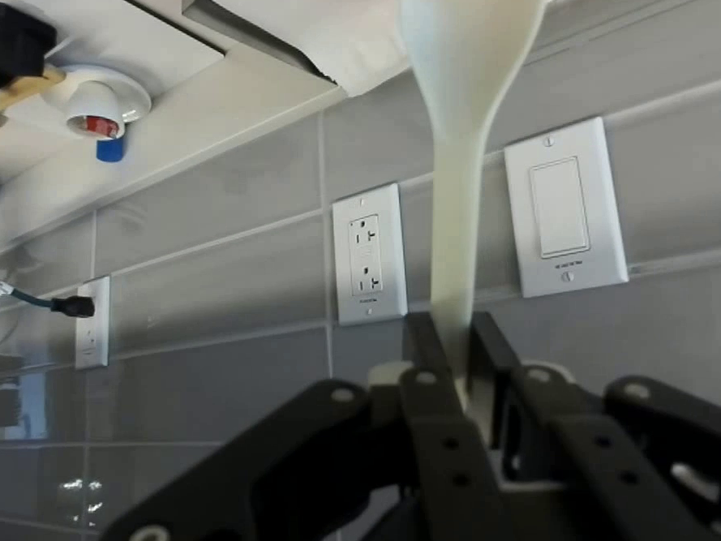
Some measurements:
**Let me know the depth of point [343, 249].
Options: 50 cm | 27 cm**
50 cm

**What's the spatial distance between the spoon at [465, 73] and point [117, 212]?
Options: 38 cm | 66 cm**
66 cm

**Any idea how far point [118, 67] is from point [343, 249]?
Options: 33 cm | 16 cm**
33 cm

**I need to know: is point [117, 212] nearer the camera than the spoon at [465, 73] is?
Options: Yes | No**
No

